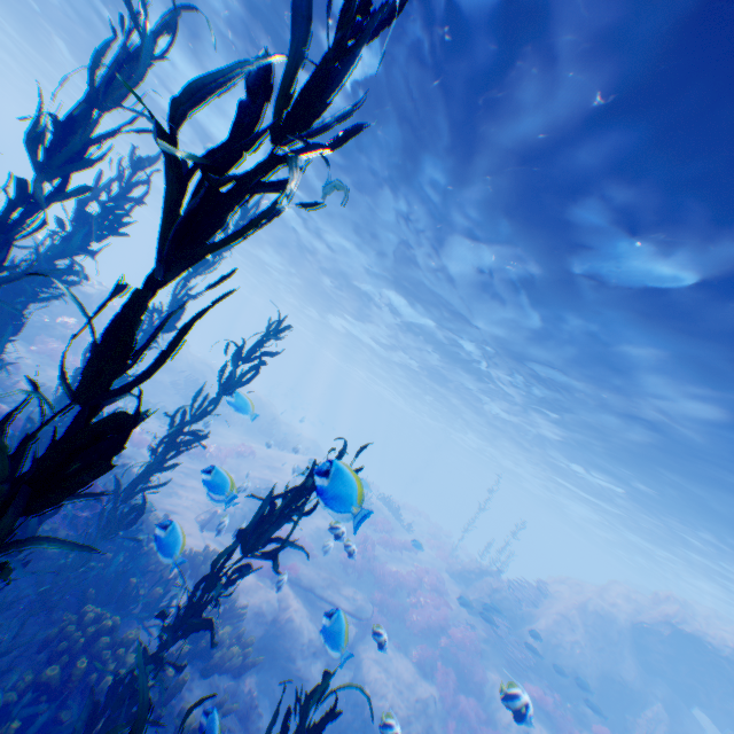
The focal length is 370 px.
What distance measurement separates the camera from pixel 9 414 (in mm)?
1988

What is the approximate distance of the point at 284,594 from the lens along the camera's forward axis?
12445 millimetres

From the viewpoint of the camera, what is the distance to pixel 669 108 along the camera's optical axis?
5.51 metres

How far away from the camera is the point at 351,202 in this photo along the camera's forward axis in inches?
555

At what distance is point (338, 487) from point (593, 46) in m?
7.22

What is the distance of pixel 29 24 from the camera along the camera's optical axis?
2025 centimetres

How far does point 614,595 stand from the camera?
68.2 ft

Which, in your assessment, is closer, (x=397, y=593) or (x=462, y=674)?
(x=462, y=674)

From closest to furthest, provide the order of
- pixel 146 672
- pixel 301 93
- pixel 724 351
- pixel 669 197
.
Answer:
pixel 301 93 < pixel 146 672 < pixel 669 197 < pixel 724 351

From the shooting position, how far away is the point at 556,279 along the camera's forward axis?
10328mm

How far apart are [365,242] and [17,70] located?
3969cm

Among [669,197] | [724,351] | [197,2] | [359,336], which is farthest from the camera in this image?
[359,336]

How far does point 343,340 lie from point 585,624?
32.4 metres

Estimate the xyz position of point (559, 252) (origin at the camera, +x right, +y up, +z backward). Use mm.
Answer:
(4932, 2930, -9422)

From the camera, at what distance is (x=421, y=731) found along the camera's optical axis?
12297 millimetres

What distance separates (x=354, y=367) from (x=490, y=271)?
47080 mm

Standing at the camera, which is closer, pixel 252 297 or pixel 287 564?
pixel 287 564

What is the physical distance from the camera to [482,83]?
6984 millimetres

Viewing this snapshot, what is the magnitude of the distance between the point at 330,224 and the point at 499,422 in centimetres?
1998

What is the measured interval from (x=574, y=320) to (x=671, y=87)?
6983 mm

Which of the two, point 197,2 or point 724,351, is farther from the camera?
point 197,2

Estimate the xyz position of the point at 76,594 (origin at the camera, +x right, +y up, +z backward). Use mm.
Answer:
(-5335, -4177, -6734)

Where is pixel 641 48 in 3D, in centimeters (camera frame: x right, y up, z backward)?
(385, 446, -514)
